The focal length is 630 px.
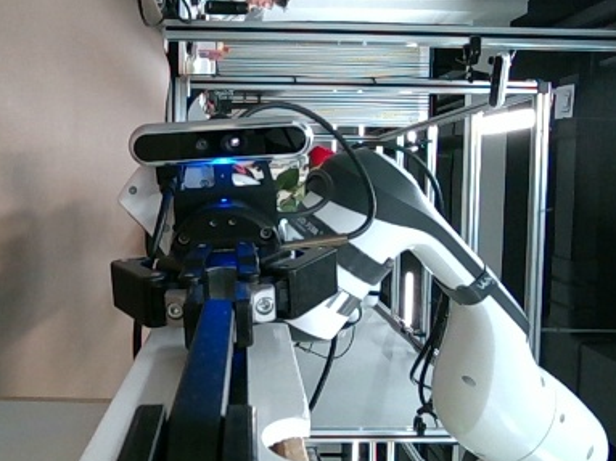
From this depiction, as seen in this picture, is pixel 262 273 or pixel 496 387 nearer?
pixel 262 273

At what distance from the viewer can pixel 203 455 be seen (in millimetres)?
134

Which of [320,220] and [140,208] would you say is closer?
[140,208]

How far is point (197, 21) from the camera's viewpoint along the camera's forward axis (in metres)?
1.32

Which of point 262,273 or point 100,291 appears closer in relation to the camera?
point 262,273

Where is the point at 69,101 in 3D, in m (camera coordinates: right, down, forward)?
(-0.250, -0.135, 0.625)

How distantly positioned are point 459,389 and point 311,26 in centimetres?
97.4

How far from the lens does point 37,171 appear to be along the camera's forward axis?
0.53 meters

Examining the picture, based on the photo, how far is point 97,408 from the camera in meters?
0.41

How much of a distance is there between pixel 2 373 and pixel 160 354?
0.31 meters

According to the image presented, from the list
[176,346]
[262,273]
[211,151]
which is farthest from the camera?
[211,151]

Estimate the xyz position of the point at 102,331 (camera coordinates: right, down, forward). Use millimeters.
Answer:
(-273, 135, 805)

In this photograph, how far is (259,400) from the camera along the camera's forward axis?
0.20 metres

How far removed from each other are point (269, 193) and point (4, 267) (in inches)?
9.84

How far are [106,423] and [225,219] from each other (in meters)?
0.16

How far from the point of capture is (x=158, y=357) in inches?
8.82

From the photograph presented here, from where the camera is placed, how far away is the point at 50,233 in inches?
22.71

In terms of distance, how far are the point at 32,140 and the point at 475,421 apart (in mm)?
459

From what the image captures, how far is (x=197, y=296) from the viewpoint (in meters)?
0.24

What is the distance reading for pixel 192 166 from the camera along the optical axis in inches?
13.20

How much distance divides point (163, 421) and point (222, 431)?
0.02 meters

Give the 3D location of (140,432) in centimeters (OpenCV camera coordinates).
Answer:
(-3.9, 4.7, 14.2)

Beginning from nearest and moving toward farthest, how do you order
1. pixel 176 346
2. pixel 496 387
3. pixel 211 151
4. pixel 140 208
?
pixel 176 346, pixel 211 151, pixel 140 208, pixel 496 387
